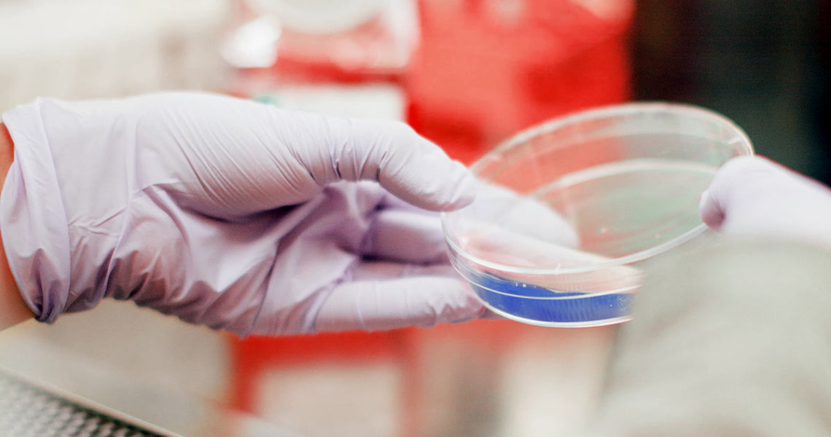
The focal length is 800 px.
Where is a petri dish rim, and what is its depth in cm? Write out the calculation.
Location: (598, 116)
Edge pixels: (450, 246), (732, 121)
Size in pixels = sqrt((732 - 450)^2 + (246 - 121)^2) = 308 px
Physical size: about 9.2 cm
Distance = focal length * physical size / size in pixels = 800 * 9.2 / 308 = 23.9 cm
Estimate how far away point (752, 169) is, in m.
0.176
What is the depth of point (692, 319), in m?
0.127
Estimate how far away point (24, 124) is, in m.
0.192
